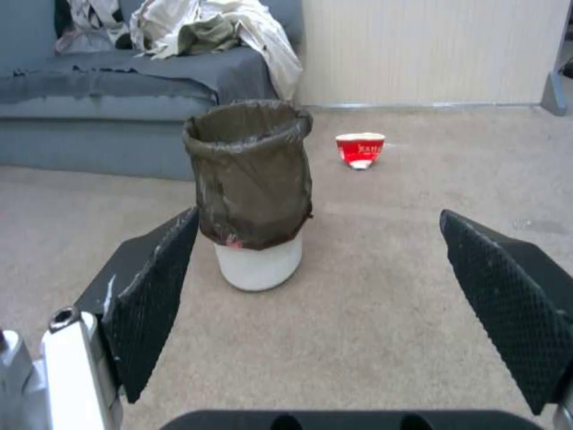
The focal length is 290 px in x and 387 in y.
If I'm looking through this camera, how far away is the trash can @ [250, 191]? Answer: The z-distance from the camera to the trash can @ [250, 191] is 50.8 cm.
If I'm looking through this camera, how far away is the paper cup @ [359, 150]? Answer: The z-distance from the camera to the paper cup @ [359, 150] is 99.3 cm.
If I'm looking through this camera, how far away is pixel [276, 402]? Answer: The z-distance from the camera to pixel [276, 402] is 43.5 cm.
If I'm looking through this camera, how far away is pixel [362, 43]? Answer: The z-distance from the camera to pixel [362, 43] is 142.0 cm.
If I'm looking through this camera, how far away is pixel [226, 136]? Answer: The z-distance from the camera to pixel [226, 136] is 69.0 cm.
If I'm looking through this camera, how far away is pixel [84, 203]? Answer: The z-distance from the camera to pixel [84, 203] is 100.6 cm.
